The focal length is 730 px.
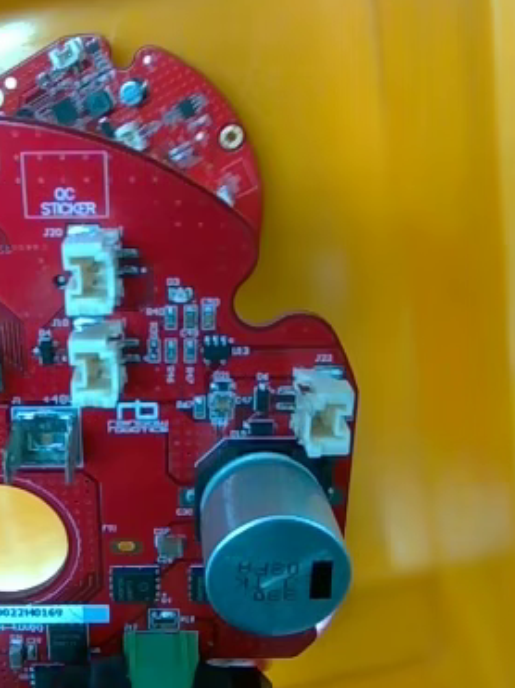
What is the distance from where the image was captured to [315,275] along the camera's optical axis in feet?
0.777

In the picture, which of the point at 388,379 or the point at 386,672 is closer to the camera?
the point at 388,379

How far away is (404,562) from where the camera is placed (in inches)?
10.93

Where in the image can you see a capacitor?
[269, 538]

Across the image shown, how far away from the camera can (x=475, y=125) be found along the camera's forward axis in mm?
177

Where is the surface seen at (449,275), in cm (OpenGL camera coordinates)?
(5.3, 1.9, -21.1)

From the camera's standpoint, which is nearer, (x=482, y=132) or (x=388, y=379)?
(x=482, y=132)

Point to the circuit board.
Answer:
(17, 381)

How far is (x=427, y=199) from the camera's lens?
0.214 meters

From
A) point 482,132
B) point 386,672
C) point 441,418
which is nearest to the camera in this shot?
point 482,132

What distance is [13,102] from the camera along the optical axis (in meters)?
0.201

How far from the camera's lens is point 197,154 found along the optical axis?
8.16 inches

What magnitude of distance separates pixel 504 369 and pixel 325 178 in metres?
0.079

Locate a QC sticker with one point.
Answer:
(67, 191)

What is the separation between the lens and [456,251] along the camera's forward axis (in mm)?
202

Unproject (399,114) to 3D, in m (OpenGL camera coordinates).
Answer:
(0.041, 0.067, -0.217)

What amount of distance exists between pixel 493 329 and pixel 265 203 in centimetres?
7.7

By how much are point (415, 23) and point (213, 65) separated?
56mm

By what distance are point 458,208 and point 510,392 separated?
49 mm

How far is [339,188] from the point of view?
229 mm
